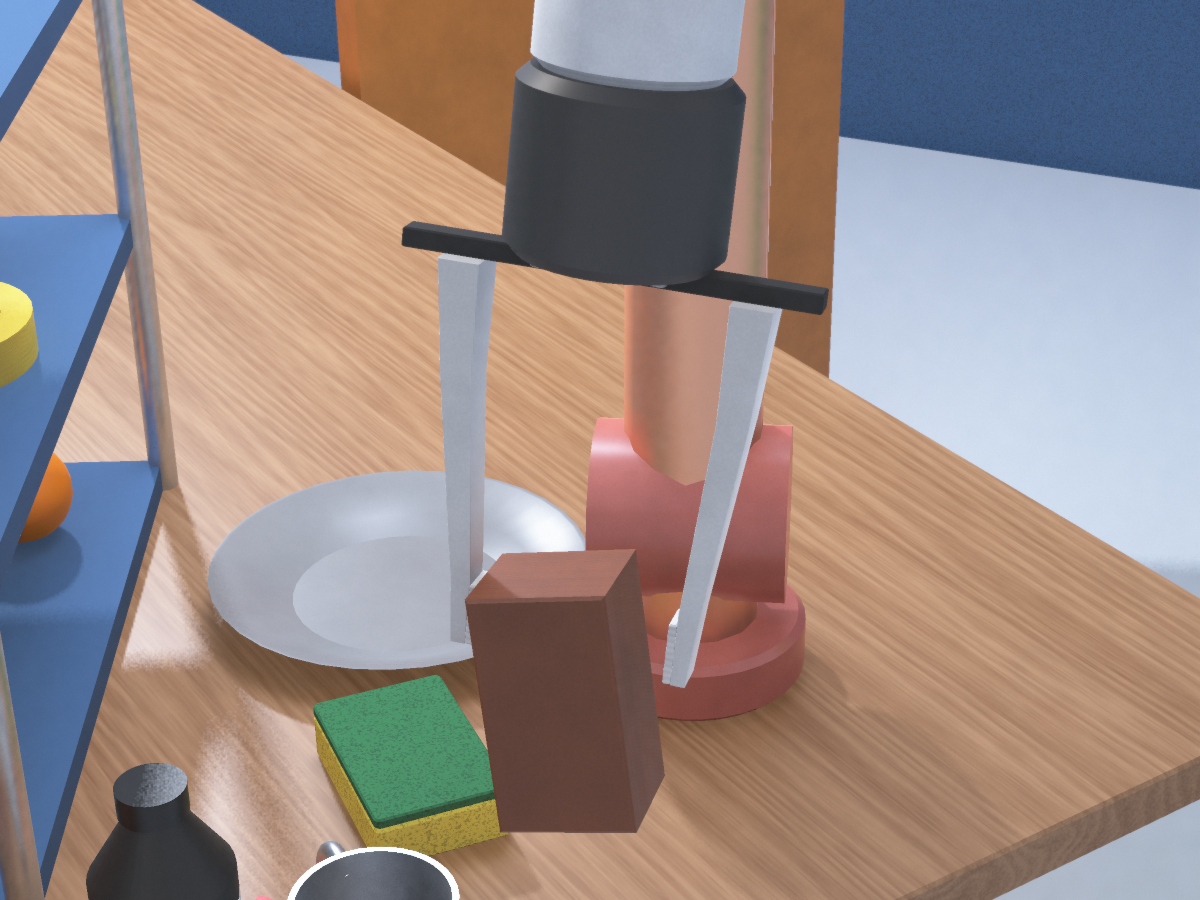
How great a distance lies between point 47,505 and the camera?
51.98 inches

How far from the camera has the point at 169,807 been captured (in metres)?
0.909

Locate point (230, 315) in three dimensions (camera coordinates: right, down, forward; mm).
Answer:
(-275, -100, 1668)

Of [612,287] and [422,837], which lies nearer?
[422,837]

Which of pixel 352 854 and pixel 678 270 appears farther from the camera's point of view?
pixel 352 854

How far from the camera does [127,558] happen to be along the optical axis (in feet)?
4.356

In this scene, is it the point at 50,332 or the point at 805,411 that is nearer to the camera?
the point at 50,332

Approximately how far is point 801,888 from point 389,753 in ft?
0.713

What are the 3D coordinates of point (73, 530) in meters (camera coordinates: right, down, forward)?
(-0.319, 0.049, 1.357)

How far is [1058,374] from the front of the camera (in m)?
3.154

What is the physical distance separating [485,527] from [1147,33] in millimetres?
2604

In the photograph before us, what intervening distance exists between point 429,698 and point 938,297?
2322 mm

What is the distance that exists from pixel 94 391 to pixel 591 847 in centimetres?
61.5

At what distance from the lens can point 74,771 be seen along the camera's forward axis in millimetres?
1155

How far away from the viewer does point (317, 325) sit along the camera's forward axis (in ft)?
5.416

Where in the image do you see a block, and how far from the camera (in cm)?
(566, 691), 65.6 cm

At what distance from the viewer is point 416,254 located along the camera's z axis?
1764 millimetres

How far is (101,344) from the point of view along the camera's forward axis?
1.627m
